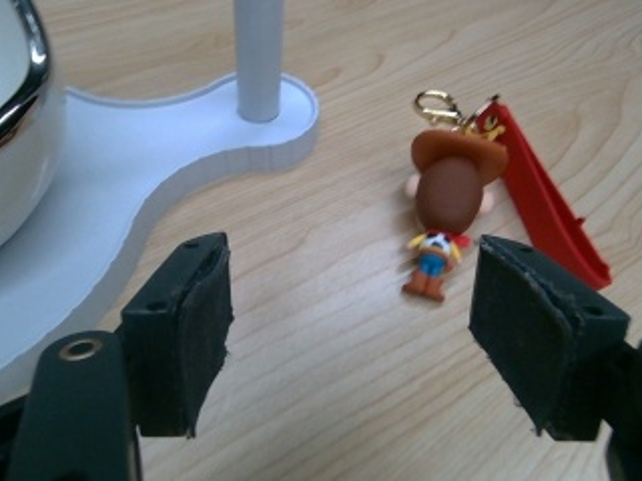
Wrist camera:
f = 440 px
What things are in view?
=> A cowboy keychain with a red strap, a white stand, a shiny-rimmed white object and black gripper fingers.
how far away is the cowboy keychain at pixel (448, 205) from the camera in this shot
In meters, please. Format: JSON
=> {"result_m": 0.173}
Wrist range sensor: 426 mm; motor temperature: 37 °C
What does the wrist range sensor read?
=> The wrist range sensor reads 426 mm.
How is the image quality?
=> The photo is evenly lit but a little soft and grainy.
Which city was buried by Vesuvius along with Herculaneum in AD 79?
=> Pompeii was buried by the eruption of Vesuvius in AD 79.
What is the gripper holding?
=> Nothing; its fingers are open.
